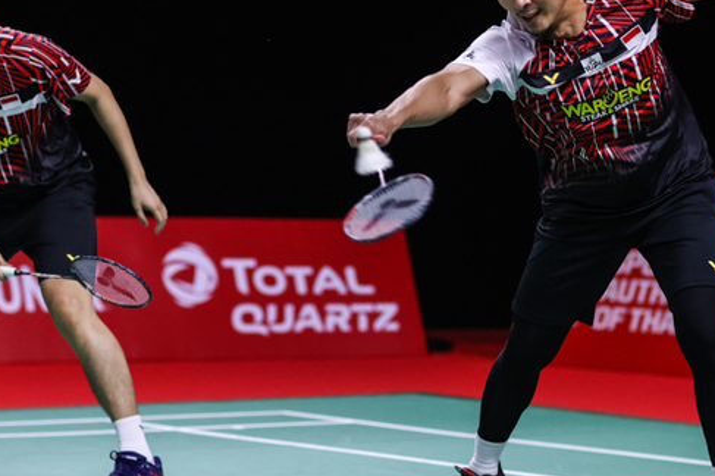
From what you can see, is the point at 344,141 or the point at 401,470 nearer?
the point at 401,470

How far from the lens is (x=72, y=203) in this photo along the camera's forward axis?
8580 mm

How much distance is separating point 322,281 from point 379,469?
26.7ft

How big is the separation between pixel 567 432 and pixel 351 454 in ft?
5.46

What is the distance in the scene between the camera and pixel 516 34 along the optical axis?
6.81 meters

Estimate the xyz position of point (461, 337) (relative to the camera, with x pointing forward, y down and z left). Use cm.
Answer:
(2289, 86, -90)

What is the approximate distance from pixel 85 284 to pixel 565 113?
70.5 inches

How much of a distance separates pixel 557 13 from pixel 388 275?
1160 centimetres

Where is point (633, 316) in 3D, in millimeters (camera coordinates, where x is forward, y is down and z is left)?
(16531, 490, -1722)

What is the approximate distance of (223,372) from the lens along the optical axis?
16097 millimetres

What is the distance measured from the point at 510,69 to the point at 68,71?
208cm

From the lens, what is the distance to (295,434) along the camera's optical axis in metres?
11.4

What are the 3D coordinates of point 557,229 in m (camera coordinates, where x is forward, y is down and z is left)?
(7.11, -0.02, -0.54)

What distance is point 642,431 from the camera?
38.8 ft

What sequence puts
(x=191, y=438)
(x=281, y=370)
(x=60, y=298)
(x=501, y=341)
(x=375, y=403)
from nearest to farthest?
1. (x=60, y=298)
2. (x=191, y=438)
3. (x=375, y=403)
4. (x=281, y=370)
5. (x=501, y=341)

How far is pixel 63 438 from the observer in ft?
36.0

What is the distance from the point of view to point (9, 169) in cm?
848

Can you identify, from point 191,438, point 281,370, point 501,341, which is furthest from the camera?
point 501,341

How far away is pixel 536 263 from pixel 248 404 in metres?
6.42

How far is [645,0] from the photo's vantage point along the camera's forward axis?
22.4 ft

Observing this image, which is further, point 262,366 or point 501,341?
point 501,341

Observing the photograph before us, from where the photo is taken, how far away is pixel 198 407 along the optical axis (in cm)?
1320

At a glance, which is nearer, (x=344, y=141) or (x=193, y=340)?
(x=193, y=340)
